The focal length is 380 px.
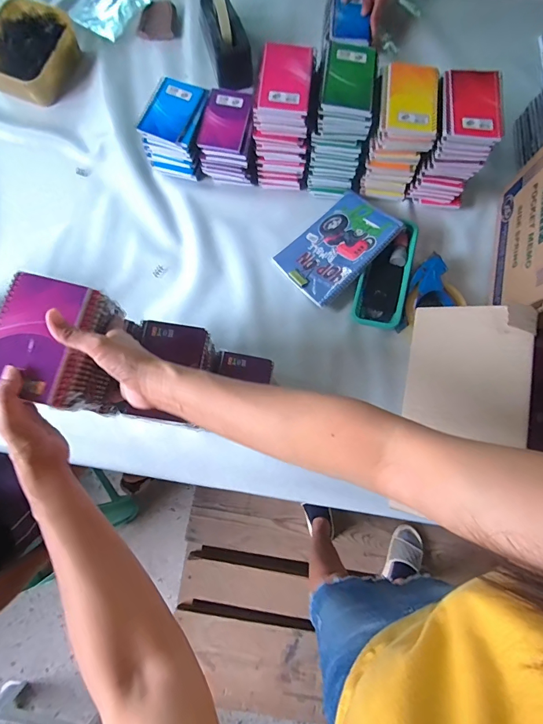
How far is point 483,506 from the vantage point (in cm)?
22.2

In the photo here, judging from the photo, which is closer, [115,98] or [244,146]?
[244,146]

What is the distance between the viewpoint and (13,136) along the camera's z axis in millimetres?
869

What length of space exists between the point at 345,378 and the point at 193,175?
0.553m

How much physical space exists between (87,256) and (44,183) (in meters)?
0.212

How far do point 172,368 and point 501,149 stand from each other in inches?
38.73

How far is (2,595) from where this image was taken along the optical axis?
2.511ft

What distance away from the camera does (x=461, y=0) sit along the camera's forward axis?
0.996 metres

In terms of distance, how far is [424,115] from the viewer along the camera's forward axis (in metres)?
0.642

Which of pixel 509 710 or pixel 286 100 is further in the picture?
pixel 286 100

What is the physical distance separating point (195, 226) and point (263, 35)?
580 mm

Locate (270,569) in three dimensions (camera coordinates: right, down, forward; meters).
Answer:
(-0.003, 0.734, 1.346)

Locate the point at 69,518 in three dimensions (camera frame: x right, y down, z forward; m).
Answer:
(-0.194, 0.151, 0.366)

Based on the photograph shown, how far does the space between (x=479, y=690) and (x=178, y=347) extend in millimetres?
437

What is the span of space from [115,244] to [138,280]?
3.96 inches

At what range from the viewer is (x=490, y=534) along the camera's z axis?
0.713ft

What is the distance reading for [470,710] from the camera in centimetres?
19.4

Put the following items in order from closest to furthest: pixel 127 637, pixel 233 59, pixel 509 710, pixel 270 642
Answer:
pixel 509 710 < pixel 127 637 < pixel 233 59 < pixel 270 642

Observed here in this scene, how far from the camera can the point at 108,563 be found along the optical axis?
1.128ft

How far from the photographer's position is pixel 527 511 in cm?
20.7

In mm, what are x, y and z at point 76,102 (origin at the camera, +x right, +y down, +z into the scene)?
(-463, -614, 901)

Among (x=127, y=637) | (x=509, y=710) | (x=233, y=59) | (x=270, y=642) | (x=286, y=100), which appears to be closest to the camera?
(x=509, y=710)

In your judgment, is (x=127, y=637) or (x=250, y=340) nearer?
(x=127, y=637)
